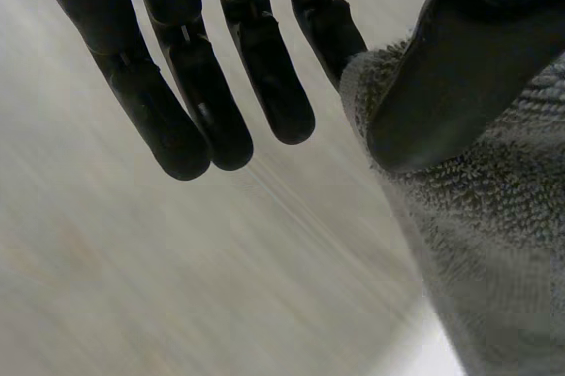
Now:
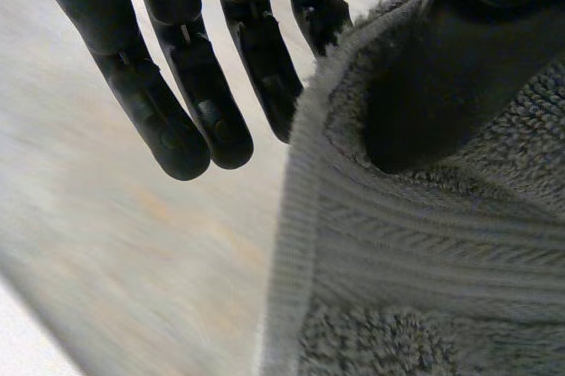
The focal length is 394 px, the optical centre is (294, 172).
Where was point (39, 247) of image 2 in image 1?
out of view
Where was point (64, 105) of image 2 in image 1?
out of view
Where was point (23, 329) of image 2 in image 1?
out of view
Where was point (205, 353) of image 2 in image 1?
out of view
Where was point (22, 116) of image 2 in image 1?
out of view
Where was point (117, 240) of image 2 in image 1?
out of view
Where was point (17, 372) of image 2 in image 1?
out of view
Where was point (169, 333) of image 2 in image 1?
out of view
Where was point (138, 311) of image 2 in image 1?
out of view
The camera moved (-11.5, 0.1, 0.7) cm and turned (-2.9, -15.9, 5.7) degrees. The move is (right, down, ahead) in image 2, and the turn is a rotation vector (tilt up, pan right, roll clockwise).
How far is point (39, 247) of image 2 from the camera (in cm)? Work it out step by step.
Match in image 1: out of view, so can't triangulate
Depth ≈ 59.1 cm
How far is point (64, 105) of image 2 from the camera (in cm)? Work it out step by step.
Match in image 1: out of view, so can't triangulate
Depth ≈ 64.8 cm
